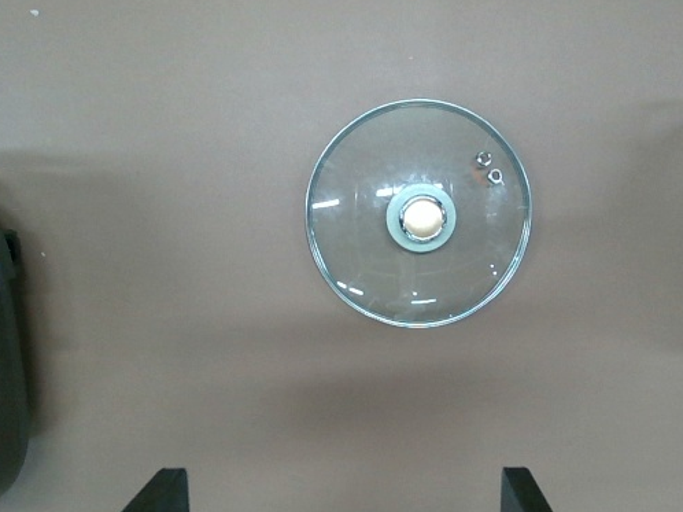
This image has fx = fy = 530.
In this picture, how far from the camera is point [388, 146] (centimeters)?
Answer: 55.7 centimeters
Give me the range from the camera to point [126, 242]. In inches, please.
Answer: 23.2 inches
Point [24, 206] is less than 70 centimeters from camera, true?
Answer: yes
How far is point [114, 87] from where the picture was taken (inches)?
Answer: 22.5 inches
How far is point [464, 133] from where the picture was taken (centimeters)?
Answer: 55.2 centimeters
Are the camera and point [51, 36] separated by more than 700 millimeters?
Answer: no
